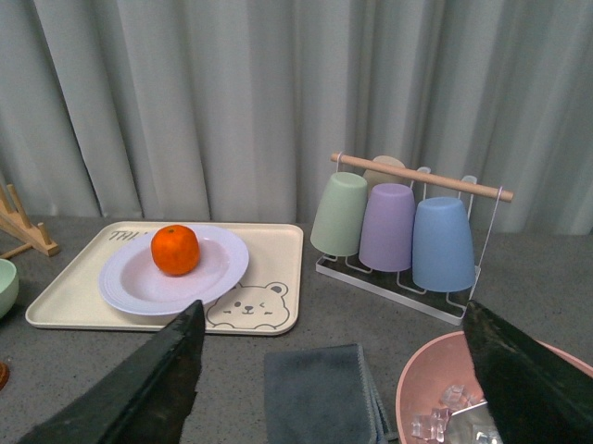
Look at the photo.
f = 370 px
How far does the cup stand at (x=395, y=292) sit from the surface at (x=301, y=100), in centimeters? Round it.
37cm.
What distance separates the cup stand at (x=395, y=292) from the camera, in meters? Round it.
0.54m.
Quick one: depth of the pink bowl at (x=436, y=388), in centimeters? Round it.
36cm.
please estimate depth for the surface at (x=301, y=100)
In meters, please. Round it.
0.65m.
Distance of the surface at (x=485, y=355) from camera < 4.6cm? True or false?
False.
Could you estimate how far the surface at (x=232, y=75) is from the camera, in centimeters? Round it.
60cm.
